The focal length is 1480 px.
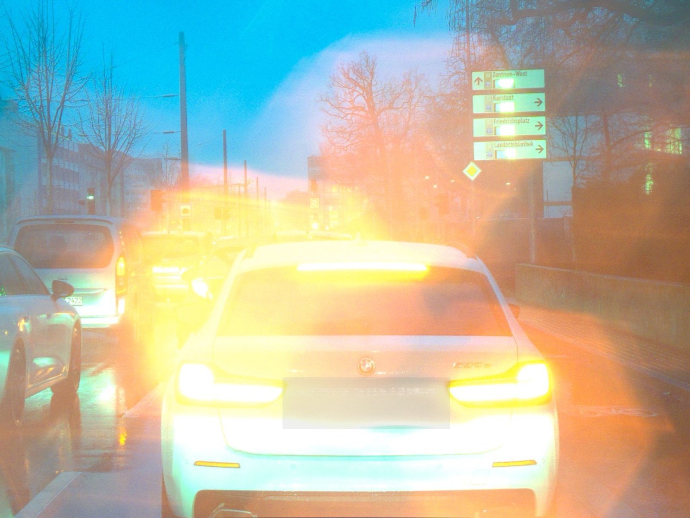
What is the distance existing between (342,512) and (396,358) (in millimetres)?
667

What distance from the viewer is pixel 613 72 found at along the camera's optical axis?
35417 millimetres

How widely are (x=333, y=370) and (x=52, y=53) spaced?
2919cm

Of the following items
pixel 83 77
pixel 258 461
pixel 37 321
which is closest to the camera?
pixel 258 461

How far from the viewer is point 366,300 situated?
20.3 feet

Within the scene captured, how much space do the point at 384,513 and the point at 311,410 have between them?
1.69 feet

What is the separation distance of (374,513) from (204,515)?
0.70 metres

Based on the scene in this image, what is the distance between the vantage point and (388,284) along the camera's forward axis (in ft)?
20.2

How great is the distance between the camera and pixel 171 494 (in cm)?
615

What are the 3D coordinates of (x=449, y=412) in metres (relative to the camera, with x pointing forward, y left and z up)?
(6.13, -0.43, -0.63)

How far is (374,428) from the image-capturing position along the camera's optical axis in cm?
612

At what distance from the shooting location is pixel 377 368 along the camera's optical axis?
6113 millimetres

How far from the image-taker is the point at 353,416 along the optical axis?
615cm

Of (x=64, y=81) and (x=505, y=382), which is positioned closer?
(x=505, y=382)

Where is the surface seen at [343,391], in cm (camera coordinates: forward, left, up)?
(611, 1, -54)

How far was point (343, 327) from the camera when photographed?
6.17 metres

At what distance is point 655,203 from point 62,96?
1393 cm

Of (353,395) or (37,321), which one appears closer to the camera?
(353,395)

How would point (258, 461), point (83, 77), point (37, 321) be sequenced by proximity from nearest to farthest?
point (258, 461) → point (37, 321) → point (83, 77)

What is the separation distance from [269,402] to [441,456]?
2.45 ft

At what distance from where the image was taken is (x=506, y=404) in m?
6.17

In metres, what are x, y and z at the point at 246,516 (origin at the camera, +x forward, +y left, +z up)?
(6.07, 0.40, -1.05)
